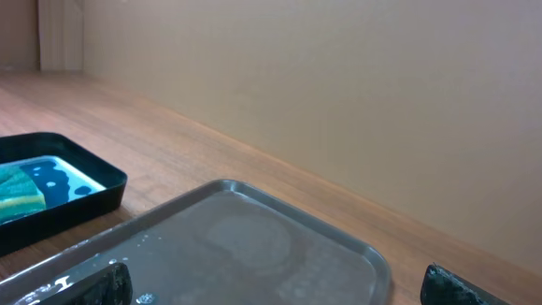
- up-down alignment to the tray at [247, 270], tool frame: 18.8 cm down
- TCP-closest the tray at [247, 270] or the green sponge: The tray
